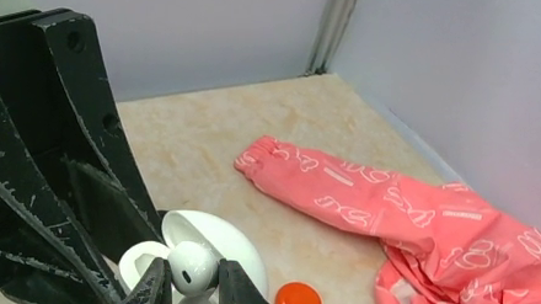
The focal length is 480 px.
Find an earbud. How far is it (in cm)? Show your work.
Pixel: (193, 262)
Edges: (188, 241), (200, 293)
Size in pixels = √((200 − 188)² + (293 − 241)²) = 53 px
Actual size ≈ 1.6 cm
Distance = focal length × actual size ÷ size in pixels = 480 × 1.6 ÷ 53 = 14.5 cm
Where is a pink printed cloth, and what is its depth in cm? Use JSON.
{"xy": [472, 280], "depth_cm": 49.1}
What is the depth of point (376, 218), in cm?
56.9
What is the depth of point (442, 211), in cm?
57.0
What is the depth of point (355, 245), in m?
0.591
